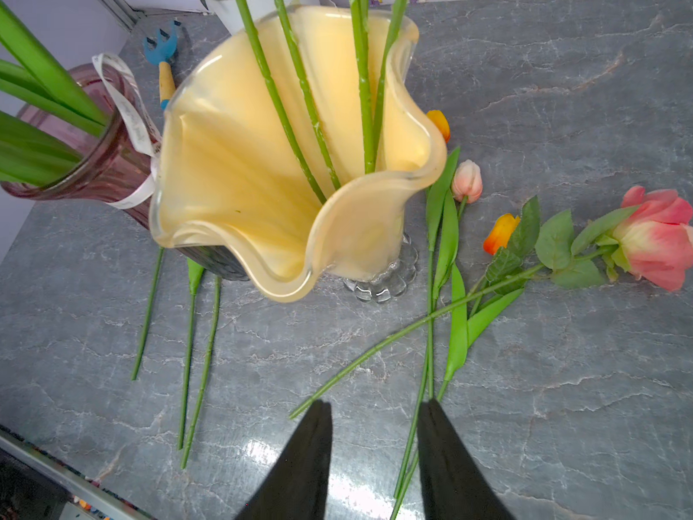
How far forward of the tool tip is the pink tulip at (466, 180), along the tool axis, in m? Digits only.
0.255
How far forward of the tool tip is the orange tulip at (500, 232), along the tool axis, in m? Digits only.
0.206
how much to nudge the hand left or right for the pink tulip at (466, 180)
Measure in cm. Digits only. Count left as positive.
-10.1
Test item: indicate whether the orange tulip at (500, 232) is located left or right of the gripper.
right
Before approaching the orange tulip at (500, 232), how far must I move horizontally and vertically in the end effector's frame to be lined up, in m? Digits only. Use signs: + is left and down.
(-0.126, 0.025)
